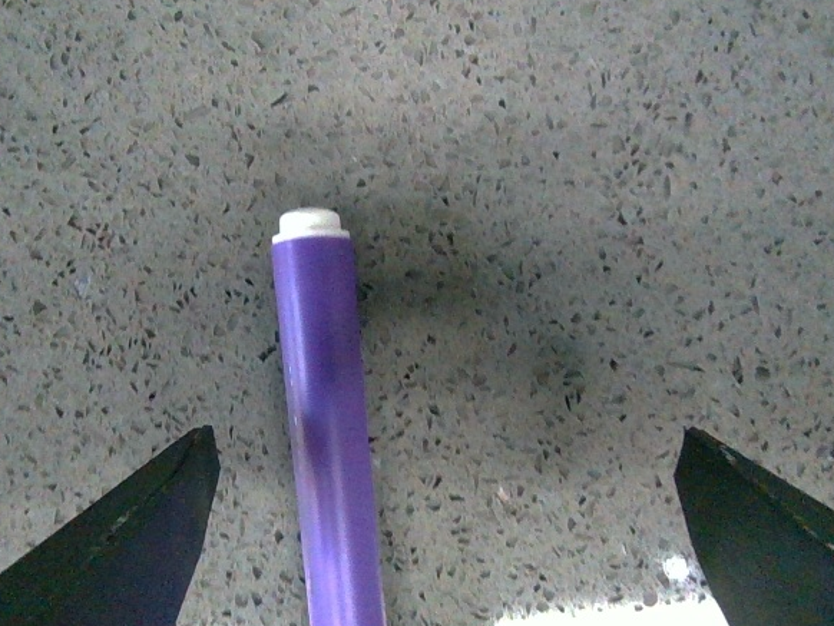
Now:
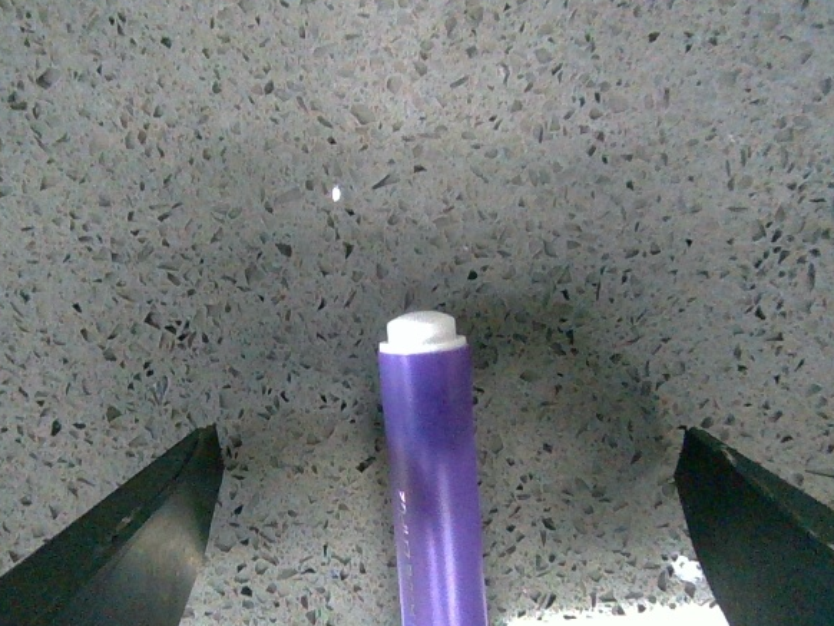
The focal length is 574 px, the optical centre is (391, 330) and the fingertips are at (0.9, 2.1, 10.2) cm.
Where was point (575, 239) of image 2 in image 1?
[453, 152]
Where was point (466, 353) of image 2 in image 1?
[349, 242]
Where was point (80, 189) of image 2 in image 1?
[9, 105]
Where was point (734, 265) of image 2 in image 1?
[597, 176]
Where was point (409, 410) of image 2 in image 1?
[293, 291]
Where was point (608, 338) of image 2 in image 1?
[484, 241]
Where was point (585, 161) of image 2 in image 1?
[461, 81]
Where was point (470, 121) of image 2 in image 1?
[358, 45]
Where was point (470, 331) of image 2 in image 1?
[360, 233]
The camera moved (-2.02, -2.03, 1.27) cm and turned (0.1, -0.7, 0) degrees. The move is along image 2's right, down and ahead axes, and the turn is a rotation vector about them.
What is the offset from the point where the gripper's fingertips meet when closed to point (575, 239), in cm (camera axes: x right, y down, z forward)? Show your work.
Match in image 1: (453, 152)
Lens distortion: small
With the camera's turn undone = (453, 152) rotated by (-0.1, 0.7, 0) degrees = (460, 153)
Shift in x = 460 - 575 = -115 px
Pixels from centre = 460 - 391 = 69 px
Depth = (focal length · move right - pixels from centre · move ahead) / shift = (574 · (-2.02) - 69 · 1.27) / (-115) = (-1159.48 - 87.63) / (-115) = -1247.11 / (-115) = 10.8 cm
Right of the camera = (x - centre x) · depth / focal length = (575 - 391) · 10.8 / 574 = 3.5 cm
Down from the camera = (y - centre y) · depth / focal length = (239 - 330) · 10.8 / 574 = -1.7 cm
From the fingertips = (right, down, depth) - fingertips = (3.5, -1.7, 10.8) - (0.9, 2.1, 10.2) = (2.6, -3.8, 0.6) cm
Between the fingers? no
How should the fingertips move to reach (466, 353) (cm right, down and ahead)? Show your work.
Match in image 1: (349, 242)
Lens distortion: small
With the camera's turn undone = (349, 242) rotated by (-0.1, 0.7, 0) degrees = (356, 243)
Shift in x = 356 - 466 = -110 px
Pixels from centre = 356 - 391 = -35 px
Depth = (focal length · move right - pixels from centre · move ahead) / shift = (574 · (-2.02) - (-35) · 1.27) / (-110) = (-1159.48 - (-44.45)) / (-110) = -1115.03 / (-110) = 10.1 cm
Right of the camera = (x - centre x) · depth / focal length = (466 - 391) · 10.1 / 574 = 1.3 cm
Down from the camera = (y - centre y) · depth / focal length = (353 - 330) · 10.1 / 574 = 0.4 cm
From the fingertips = (right, down, depth) - fingertips = (1.3, 0.4, 10.1) - (0.9, 2.1, 10.2) = (0.4, -1.7, -0.1) cm
Between the fingers? maybe
